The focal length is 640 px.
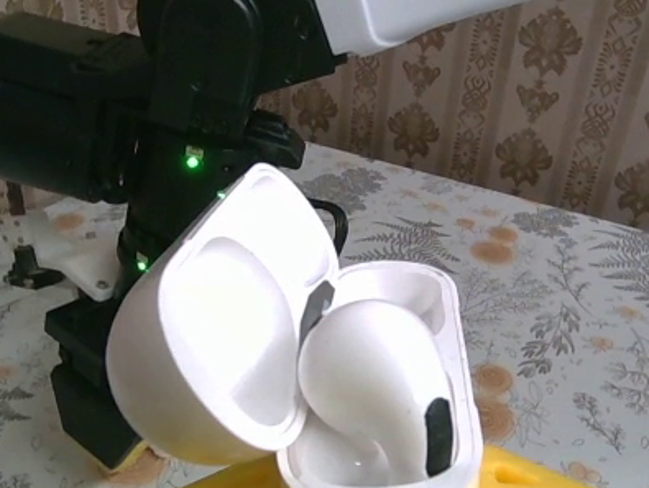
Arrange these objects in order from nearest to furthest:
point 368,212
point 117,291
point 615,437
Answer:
1. point 117,291
2. point 615,437
3. point 368,212

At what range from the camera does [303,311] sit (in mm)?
81

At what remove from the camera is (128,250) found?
0.296 m

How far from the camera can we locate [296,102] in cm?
86.6

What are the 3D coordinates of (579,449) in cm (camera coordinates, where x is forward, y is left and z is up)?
(39.6, -16.2, -13.1)

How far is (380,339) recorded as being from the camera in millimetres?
63

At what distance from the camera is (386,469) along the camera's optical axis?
64 mm

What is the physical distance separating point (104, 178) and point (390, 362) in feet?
0.793

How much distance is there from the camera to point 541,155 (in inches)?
28.87

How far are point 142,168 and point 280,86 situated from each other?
80 millimetres

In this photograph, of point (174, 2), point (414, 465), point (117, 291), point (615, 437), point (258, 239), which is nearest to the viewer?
point (414, 465)

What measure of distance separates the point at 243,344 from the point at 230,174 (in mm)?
211

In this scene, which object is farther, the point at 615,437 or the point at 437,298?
the point at 615,437

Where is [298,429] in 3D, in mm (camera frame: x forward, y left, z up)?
(65, 3, -19)

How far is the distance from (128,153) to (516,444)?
28.9 cm

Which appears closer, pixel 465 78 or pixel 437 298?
pixel 437 298

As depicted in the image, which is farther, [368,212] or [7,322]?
[368,212]

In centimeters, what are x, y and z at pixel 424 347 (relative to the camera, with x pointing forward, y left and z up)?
(6.5, -1.0, -1.1)

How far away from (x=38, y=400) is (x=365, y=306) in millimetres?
404

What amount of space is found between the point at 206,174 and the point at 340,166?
0.487 m

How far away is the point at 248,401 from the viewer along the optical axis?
6.2cm

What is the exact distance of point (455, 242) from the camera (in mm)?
610

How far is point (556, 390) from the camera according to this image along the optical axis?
44.1 centimetres
